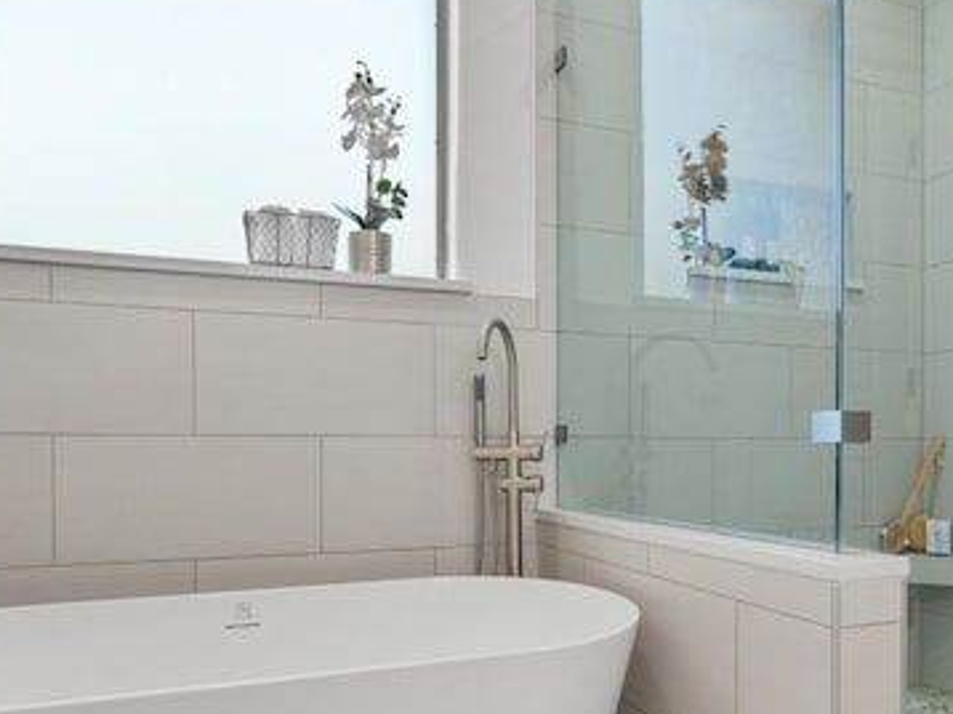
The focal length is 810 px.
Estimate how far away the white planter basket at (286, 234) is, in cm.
194.3
